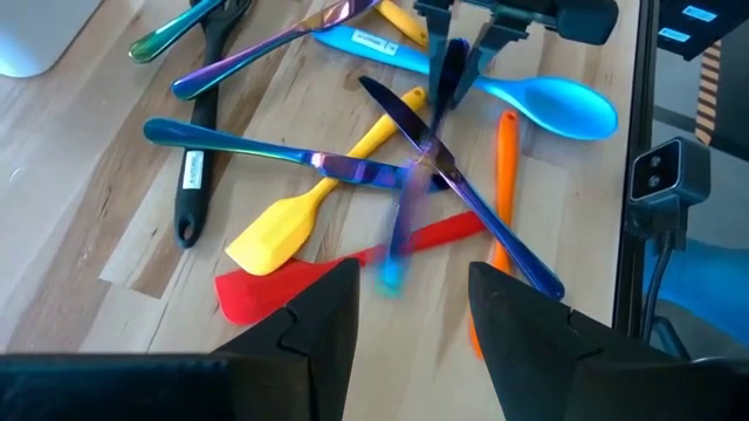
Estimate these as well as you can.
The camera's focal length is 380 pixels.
<question>If the camera had to face away from the blue spoon at (x=562, y=107), which way would it rotate, right or left?</question>
<answer>left</answer>
<question>In this photo, which way should my eyes move to go from the blue spoon at (x=562, y=107) to the yellow spatula at (x=282, y=228), right or left?</question>
<answer>left</answer>
<question>Which direction word would guide someone correctly about where the yellow spatula at (x=282, y=228) is relative to the slim purple iridescent utensil at (x=404, y=222), left or right?</question>
<answer>left</answer>
